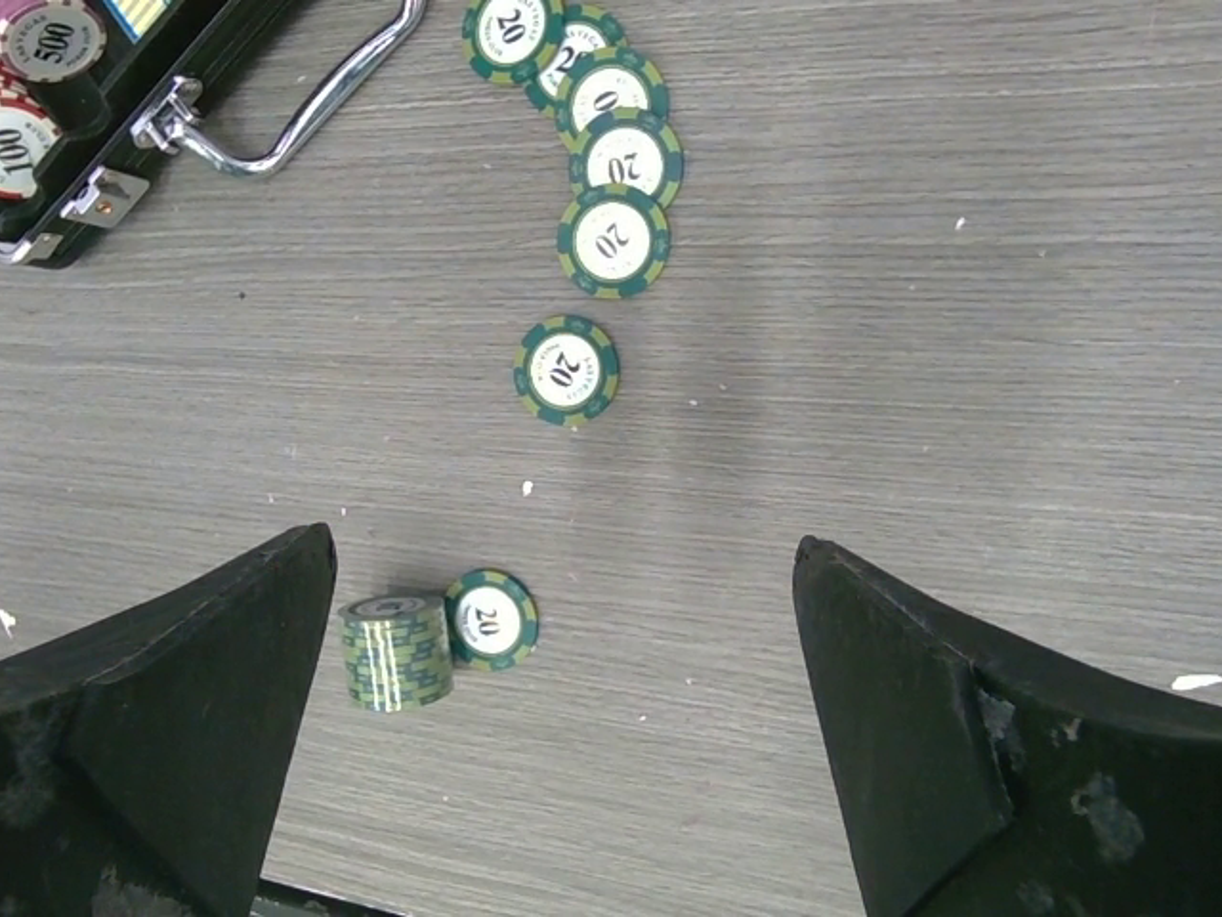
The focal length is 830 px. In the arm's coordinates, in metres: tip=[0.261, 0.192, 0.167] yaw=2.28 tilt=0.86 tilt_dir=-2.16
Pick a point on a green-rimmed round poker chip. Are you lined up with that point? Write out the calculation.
Green-rimmed round poker chip: pixel (493, 616)
Where the gripper would land if it went straight down: (696, 482)
Error right in the picture ≈ -0.077 m
Error up in the picture ≈ -0.053 m
Picture right, in the arm's axes = (cos(yaw), sin(yaw)) = (cos(2.28), sin(2.28)) = (-0.651, 0.759)
Picture up, in the arm's axes = (-sin(yaw), cos(yaw)) = (-0.759, -0.651)
Move = error right · picture right + error up · picture up = -0.077 · (-0.651, 0.759) + (-0.053) · (-0.759, -0.651) = (0.090, -0.024) m
Goal = tip + move = (0.261, 0.192) + (0.090, -0.024) = (0.351, 0.168) m
Distance to move = √(0.090² + (-0.024)²) = 0.093 m
Lined up (within 0.02 m)? 0.093 ≥ 0.02, so no
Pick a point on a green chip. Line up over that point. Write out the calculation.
Green chip: pixel (566, 363)
Where the gripper would land if it went straight down: (696, 482)
Error right in the picture ≈ -0.047 m
Error up in the picture ≈ 0.043 m
Picture right, in the arm's axes = (cos(yaw), sin(yaw)) = (cos(2.28), sin(2.28)) = (-0.651, 0.759)
Picture up, in the arm's axes = (-sin(yaw), cos(yaw)) = (-0.759, -0.651)
Move = error right · picture right + error up · picture up = -0.047 · (-0.651, 0.759) + 0.043 · (-0.759, -0.651) = (-0.002, -0.064) m
Goal = tip + move = (0.261, 0.192) + (-0.002, -0.064) = (0.259, 0.128) m
Distance to move = √((-0.002)² + (-0.064)²) = 0.064 m
Already lined up (within 0.02 m)? 0.064 ≥ 0.02, so no
